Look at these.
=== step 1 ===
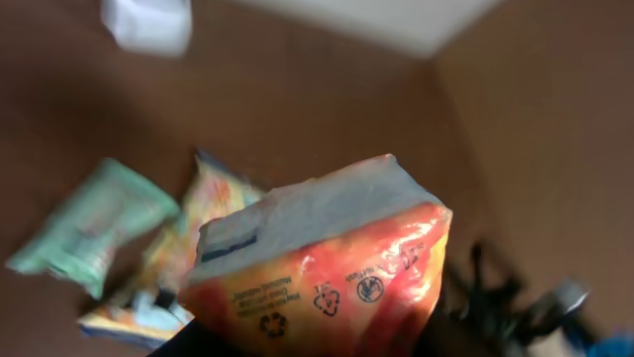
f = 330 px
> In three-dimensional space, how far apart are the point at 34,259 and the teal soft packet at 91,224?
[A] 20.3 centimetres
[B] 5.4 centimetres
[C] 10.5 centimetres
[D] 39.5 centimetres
B
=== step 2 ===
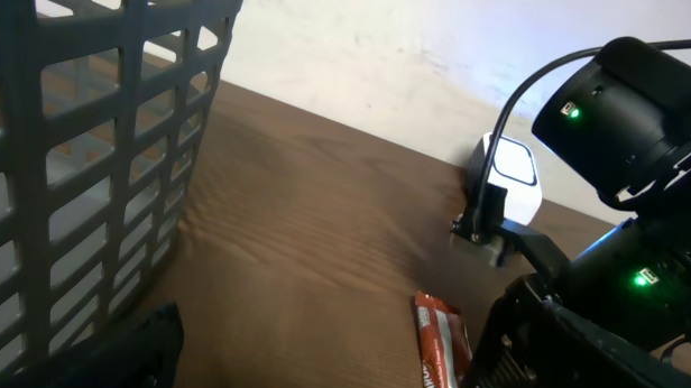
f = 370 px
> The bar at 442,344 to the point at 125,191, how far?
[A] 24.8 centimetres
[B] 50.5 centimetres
A
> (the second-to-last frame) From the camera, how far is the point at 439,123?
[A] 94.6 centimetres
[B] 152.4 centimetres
A
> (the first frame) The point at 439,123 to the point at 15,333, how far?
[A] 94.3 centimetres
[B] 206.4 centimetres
A
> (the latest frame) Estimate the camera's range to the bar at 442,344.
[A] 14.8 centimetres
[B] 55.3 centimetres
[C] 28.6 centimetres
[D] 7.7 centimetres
C
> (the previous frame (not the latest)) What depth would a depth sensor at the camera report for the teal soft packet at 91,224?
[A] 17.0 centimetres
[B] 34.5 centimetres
B
